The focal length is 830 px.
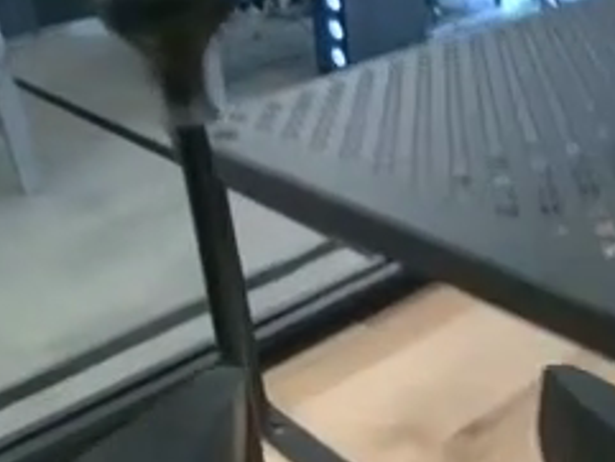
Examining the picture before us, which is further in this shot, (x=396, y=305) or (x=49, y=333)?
(x=49, y=333)

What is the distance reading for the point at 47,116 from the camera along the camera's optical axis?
4072 millimetres

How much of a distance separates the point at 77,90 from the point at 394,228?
172.46 inches

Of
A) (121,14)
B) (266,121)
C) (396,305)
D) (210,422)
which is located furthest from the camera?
(396,305)

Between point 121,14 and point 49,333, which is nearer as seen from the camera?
point 121,14

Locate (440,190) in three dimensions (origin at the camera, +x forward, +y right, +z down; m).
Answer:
(0.244, 0.039, -0.012)

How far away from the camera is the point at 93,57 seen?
16.419 feet

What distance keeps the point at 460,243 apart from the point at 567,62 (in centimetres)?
16.5

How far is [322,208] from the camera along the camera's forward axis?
0.832ft

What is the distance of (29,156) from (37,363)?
1361mm

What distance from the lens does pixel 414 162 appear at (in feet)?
0.867

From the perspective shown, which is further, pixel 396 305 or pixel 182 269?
pixel 182 269

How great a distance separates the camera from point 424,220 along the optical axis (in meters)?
0.227

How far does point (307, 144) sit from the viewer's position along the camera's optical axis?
0.944 feet

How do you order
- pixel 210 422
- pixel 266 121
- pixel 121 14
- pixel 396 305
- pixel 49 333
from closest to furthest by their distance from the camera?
pixel 210 422 → pixel 121 14 → pixel 266 121 → pixel 396 305 → pixel 49 333

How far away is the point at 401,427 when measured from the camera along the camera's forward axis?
1.212ft

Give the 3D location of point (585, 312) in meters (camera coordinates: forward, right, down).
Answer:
(0.182, 0.062, 0.018)

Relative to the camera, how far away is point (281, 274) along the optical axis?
7.586ft

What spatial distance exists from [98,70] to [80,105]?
0.705m

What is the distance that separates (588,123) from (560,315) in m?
0.113

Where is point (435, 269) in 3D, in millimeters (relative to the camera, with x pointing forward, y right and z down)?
(221, 34, 10)

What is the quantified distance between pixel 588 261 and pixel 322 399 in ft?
0.718

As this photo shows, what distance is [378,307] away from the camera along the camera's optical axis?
46.6cm
